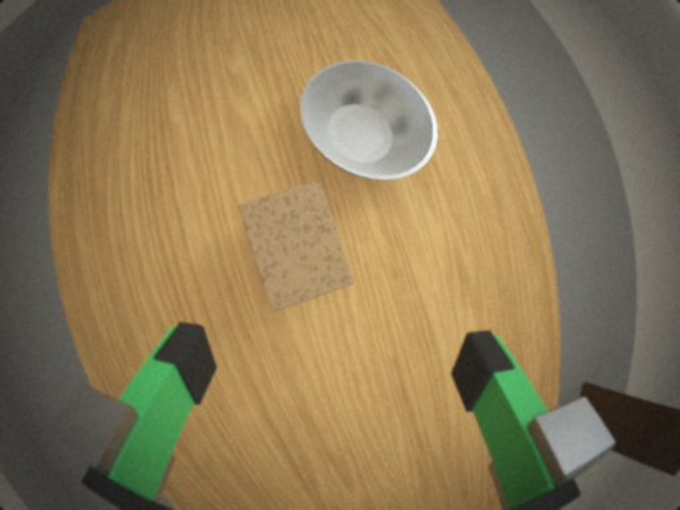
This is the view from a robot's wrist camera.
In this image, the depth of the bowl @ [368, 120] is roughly 23.3 cm.
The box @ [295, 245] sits 15.2 cm from the camera.
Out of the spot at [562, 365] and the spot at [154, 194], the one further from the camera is the spot at [562, 365].
